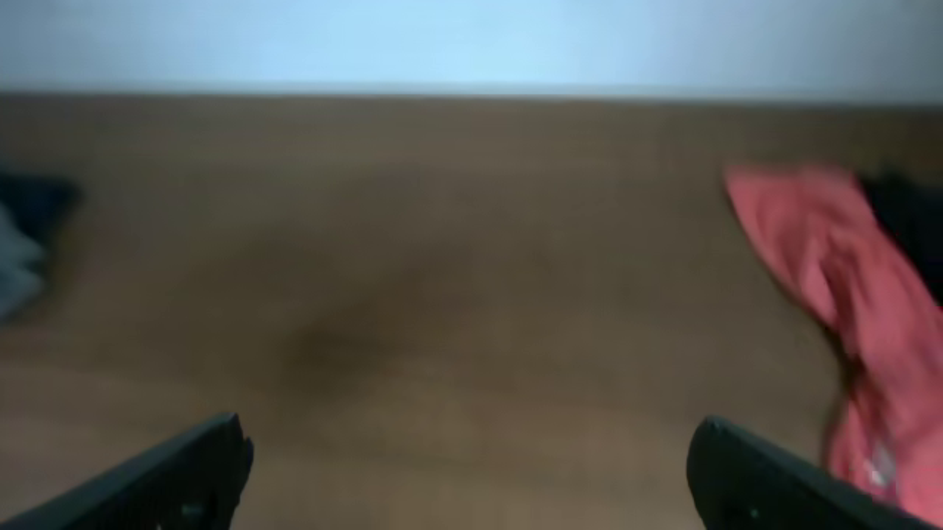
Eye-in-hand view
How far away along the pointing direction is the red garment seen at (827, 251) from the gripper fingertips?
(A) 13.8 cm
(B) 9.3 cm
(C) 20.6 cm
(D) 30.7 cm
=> (D) 30.7 cm
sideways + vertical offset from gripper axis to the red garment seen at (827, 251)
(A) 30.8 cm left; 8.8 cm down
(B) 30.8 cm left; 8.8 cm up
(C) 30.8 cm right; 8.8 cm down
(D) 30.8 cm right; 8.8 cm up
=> (C) 30.8 cm right; 8.8 cm down
